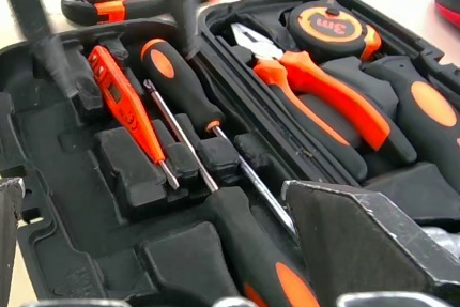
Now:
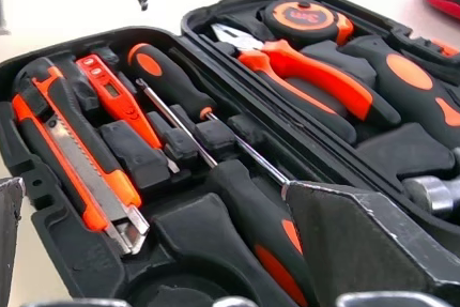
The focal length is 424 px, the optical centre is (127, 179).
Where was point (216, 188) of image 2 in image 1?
[212, 217]
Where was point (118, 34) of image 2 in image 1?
[130, 26]
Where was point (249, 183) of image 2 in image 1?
[248, 215]
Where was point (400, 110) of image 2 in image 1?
[417, 147]
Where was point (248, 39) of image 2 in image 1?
[268, 45]
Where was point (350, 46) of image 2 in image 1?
[375, 66]
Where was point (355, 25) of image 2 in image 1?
[384, 41]
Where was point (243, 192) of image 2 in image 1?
[239, 224]
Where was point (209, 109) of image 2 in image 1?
[216, 123]
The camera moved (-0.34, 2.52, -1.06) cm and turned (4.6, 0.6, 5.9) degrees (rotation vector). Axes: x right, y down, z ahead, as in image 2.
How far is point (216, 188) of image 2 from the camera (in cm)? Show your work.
Match in image 1: (212, 217)
Lens distortion: small
Without the rotation = (212, 217) rotated by (-4.6, -0.6, -5.9) degrees = (213, 243)
Shift in y = 243 − 188 = 55 px
Pixels from centre = 243 − 179 = 64 px
Depth = (focal length × move down − pixels from centre × move ahead) / shift = (424 × 2.52 − 64 × (-1.06)) / 55 = (1068.48 − (-67.84)) / 55 = 1136.32 / 55 = 20.7 cm
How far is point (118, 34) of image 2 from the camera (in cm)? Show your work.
Match in image 1: (130, 26)
Lens distortion: small
Without the rotation = (130, 26) rotated by (-4.6, -0.6, -5.9) degrees = (112, 64)
Shift in y = 64 − 34 = 30 px
Pixels from centre = 64 − 179 = -115 px
Depth = (focal length × move down − pixels from centre × move ahead) / shift = (424 × 2.52 − (-115) × (-1.06)) / 30 = (1068.48 − 121.9) / 30 = 946.58 / 30 = 31.6 cm
